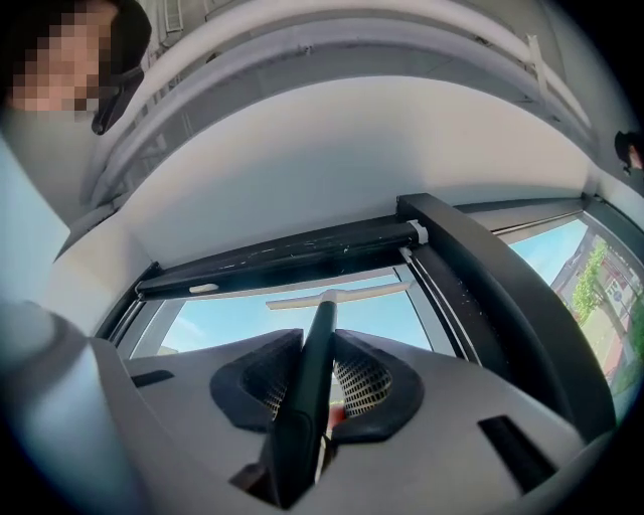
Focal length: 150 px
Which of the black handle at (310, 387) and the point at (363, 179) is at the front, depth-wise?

the black handle at (310, 387)

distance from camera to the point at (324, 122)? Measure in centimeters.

approx. 23.0 cm

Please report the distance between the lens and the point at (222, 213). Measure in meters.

approx. 0.343 m

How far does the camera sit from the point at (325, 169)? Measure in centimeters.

approx. 28.7 cm

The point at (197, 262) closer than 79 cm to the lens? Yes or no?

yes

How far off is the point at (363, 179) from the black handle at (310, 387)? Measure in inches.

approx. 13.5 in

